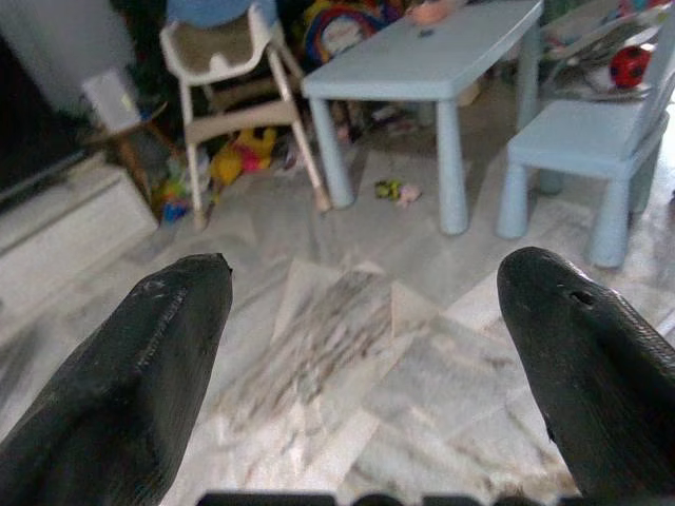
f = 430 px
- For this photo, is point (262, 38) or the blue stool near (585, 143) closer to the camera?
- The blue stool near (585, 143)
